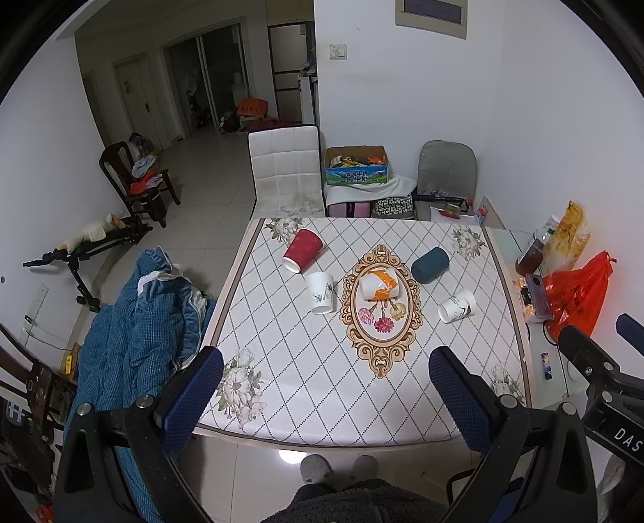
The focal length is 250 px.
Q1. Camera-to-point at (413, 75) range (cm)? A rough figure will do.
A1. 99cm.

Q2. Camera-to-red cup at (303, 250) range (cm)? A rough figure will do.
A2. 68cm.

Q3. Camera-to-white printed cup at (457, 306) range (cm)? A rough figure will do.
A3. 54cm.

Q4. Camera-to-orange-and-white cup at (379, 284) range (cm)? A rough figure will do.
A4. 59cm.

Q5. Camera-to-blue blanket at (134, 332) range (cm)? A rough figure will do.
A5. 81cm.

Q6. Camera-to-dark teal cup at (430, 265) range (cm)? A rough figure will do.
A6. 63cm.

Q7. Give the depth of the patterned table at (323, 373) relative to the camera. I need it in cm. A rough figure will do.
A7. 51cm.

